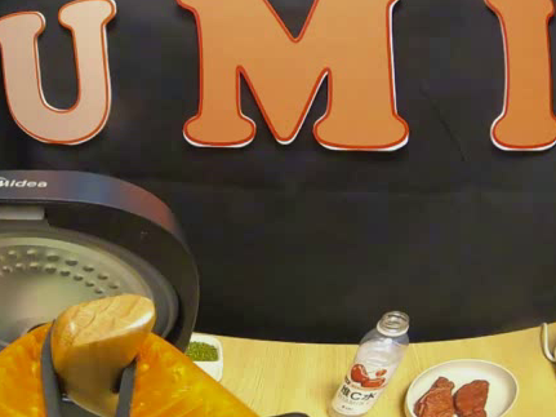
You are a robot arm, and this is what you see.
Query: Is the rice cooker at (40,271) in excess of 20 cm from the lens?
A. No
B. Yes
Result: B
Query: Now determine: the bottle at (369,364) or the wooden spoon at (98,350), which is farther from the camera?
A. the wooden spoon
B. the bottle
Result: B
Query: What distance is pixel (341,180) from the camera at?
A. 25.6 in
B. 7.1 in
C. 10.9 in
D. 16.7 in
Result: A
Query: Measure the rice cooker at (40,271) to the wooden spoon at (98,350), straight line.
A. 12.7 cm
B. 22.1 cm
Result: B
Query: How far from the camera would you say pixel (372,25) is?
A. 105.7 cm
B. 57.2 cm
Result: B
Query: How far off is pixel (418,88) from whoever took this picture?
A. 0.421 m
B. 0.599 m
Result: B
